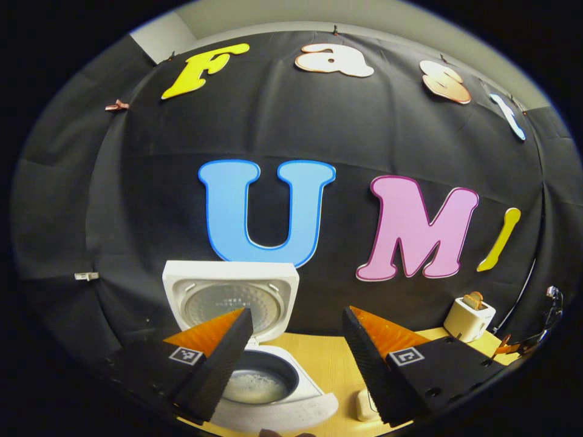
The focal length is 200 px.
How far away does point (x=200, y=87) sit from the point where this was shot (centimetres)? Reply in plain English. Point (x=200, y=87) sits 43.6 centimetres from the camera.
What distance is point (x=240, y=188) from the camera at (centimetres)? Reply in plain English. Point (x=240, y=188) has a depth from the camera of 45.5 centimetres.
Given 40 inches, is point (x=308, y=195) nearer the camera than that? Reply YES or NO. YES
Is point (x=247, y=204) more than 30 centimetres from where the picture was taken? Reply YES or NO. YES
